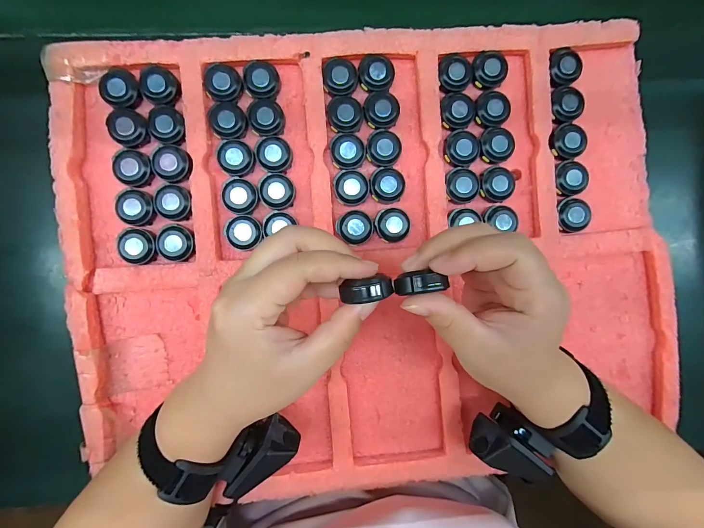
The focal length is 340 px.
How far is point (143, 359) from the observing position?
28.5 centimetres

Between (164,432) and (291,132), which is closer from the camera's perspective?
(164,432)

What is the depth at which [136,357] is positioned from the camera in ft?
0.935

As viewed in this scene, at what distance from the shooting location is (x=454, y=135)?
292mm

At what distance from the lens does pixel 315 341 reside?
0.181 metres

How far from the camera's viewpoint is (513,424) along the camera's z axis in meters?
0.253

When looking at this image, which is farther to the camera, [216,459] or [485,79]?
[485,79]

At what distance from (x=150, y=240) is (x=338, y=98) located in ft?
0.637

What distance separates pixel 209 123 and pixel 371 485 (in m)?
0.331

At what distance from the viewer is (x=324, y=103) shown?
285 mm

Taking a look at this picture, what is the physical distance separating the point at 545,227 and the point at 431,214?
0.328 ft

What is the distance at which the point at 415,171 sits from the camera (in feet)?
0.984

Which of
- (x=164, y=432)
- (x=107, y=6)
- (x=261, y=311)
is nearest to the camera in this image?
(x=261, y=311)

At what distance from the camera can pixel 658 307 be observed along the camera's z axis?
30.0 centimetres

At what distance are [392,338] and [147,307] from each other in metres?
0.210

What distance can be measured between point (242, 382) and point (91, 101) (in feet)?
0.905

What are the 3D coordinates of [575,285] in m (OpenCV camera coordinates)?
(0.201, 0.020, 0.308)

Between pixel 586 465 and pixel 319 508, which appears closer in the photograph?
pixel 586 465

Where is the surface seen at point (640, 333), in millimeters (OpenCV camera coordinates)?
(259, 62, 306)

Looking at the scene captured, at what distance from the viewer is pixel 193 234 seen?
280mm

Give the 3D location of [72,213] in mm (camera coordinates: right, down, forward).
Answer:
(-220, -40, 269)

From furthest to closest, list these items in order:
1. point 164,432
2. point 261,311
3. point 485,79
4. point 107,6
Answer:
point 107,6
point 485,79
point 164,432
point 261,311

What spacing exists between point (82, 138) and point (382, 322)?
291 mm
